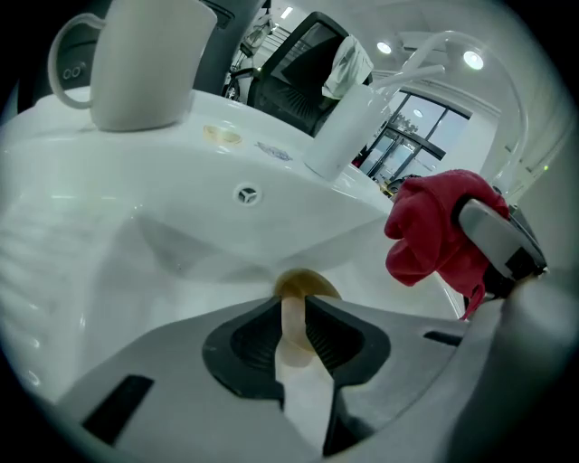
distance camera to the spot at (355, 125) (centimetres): 12
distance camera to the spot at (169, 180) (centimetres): 8
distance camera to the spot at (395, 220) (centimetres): 9
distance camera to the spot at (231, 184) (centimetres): 11
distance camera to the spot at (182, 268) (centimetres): 13
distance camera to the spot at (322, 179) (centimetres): 15
